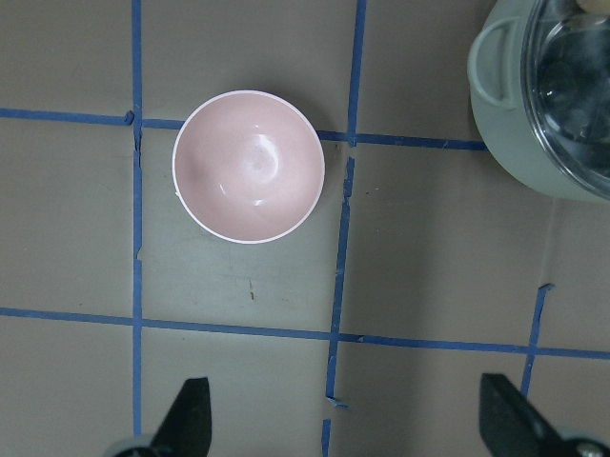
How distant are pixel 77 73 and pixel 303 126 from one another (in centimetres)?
26.1

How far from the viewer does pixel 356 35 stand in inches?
18.48

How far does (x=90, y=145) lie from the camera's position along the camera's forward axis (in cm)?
49.6

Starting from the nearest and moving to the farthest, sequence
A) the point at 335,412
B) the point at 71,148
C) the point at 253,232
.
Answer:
the point at 253,232 → the point at 71,148 → the point at 335,412

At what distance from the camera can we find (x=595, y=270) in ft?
1.685

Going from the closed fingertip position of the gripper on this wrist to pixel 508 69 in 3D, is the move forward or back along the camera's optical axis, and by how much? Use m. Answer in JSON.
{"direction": "forward", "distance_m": 0.201}

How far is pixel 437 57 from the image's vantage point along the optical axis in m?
0.472

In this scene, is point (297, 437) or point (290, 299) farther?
point (297, 437)

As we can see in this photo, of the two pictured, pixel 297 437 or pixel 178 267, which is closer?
pixel 178 267

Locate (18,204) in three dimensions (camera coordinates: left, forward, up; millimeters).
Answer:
(337, 510, 27)

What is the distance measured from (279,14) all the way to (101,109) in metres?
0.222

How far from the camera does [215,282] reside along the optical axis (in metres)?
0.524

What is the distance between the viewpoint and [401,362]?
1.770ft

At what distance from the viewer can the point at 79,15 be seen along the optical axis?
0.470 m

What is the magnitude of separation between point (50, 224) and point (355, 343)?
38.8 centimetres

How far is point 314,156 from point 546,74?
0.241m

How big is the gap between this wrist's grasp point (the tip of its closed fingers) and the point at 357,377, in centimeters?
40.7

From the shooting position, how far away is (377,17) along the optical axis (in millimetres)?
465

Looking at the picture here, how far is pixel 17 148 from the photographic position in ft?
1.634

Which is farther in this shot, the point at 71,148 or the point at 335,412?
the point at 335,412

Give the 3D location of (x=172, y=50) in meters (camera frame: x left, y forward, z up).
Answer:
(0.148, 0.476, 0.191)

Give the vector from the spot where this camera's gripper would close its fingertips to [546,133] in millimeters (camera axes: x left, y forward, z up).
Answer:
(-181, 197, 135)

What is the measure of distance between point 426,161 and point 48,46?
1.421 ft

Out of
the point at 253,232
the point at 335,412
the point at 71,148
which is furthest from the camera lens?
the point at 335,412

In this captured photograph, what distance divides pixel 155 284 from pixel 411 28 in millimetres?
408

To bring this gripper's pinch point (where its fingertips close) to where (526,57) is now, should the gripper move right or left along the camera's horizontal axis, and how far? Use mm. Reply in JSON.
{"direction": "right", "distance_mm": 160}

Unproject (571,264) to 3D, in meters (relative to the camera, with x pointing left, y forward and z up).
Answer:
(-0.305, 0.512, -0.043)
